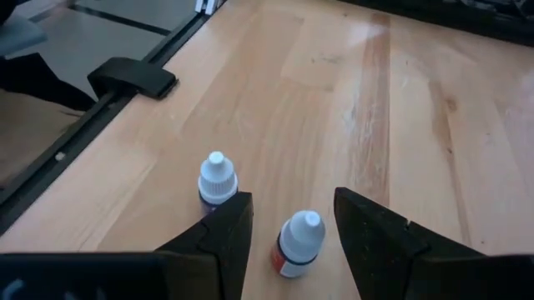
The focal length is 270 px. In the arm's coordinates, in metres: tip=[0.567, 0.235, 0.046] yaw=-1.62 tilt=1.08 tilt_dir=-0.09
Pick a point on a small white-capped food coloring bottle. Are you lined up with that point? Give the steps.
Small white-capped food coloring bottle: at (297, 242)
Spot straight below the gripper: (282, 239)
Error right in the image ≈ 0.001 m
Error up in the image ≈ -0.016 m
Image right, in the arm's axes = (cos(yaw), sin(yaw)) = (cos(-1.62), sin(-1.62)) = (-0.049, -0.999)
Image up, in the arm's axes = (-sin(yaw), cos(yaw)) = (0.999, -0.049)
Move = error right × image right + error up × image up = 0.001 × (-0.049, -0.999) + (-0.016) × (0.999, -0.049) = (-0.016, 0.000) m
Target = tip + move = (0.567, 0.235) + (-0.016, 0.000) = (0.551, 0.235) m
Distance to move = √((-0.016)² + 0.000²) = 0.016 m
Lined up (within 0.02 m)? 0.016 < 0.02, so yes
